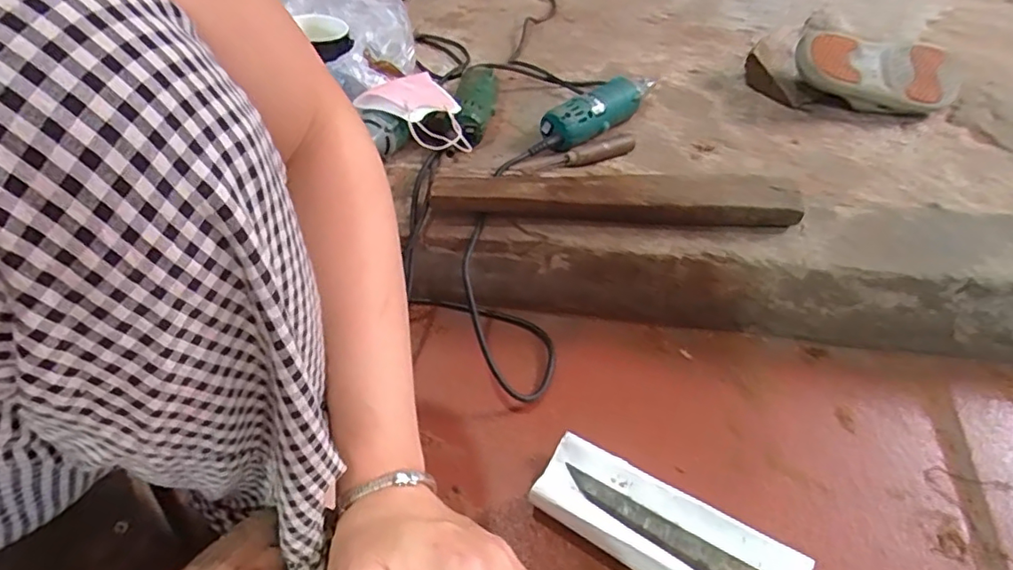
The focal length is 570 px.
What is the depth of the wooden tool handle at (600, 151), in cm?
68.0
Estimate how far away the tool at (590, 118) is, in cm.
72.5
